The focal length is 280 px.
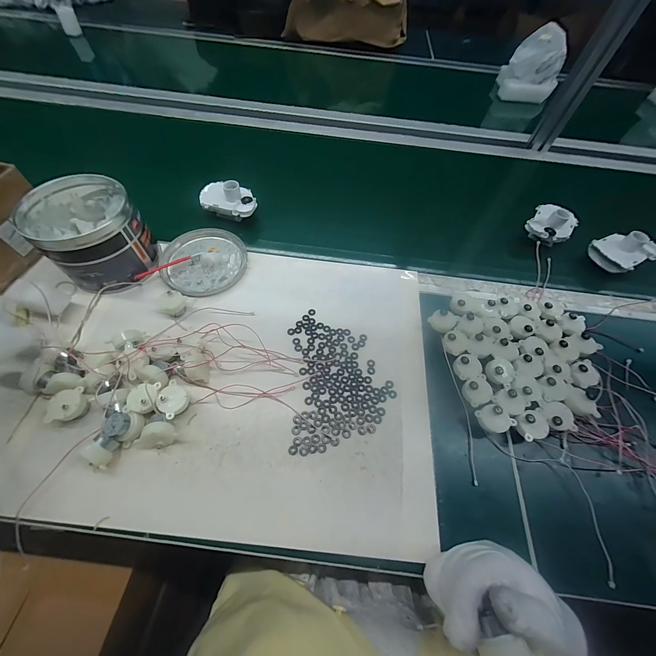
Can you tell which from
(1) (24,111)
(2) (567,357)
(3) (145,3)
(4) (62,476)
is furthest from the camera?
(3) (145,3)

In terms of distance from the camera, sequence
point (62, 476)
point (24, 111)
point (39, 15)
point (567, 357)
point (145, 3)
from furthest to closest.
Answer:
point (145, 3)
point (39, 15)
point (24, 111)
point (567, 357)
point (62, 476)

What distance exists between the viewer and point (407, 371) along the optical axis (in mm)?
379

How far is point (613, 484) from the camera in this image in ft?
1.060

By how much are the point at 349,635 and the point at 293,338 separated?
293 millimetres

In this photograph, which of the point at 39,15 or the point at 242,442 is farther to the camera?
the point at 39,15

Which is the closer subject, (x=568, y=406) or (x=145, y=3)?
(x=568, y=406)

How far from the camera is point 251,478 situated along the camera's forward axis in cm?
30.9

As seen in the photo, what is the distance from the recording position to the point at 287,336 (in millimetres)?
399

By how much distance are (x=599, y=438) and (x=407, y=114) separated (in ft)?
3.607

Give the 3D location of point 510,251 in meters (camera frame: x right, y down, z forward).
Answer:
(0.466, -0.194, 0.722)

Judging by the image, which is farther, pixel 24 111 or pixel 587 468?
pixel 24 111

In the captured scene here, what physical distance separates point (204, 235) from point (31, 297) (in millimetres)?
238

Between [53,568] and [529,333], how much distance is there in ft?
2.591

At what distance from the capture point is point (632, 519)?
304mm

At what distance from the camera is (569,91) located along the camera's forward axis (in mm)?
571

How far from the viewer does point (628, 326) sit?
0.447m

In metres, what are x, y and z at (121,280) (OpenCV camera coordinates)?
(-0.298, -0.069, 0.409)

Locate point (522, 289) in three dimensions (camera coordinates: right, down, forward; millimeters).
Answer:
(321, -63, 467)

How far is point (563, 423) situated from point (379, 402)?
0.691 feet

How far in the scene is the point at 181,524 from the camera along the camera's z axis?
0.285 meters

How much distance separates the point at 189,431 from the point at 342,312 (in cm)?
25.2

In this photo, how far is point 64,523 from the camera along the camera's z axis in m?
0.279
